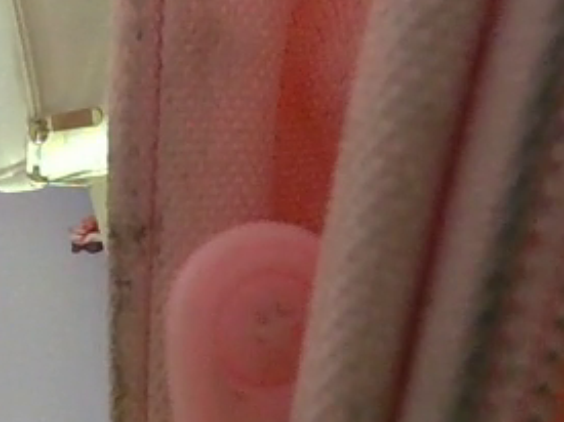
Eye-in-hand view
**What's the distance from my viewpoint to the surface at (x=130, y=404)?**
6.3 cm

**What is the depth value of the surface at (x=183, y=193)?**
6.2 cm

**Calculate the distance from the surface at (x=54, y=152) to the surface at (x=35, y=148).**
1.0 cm

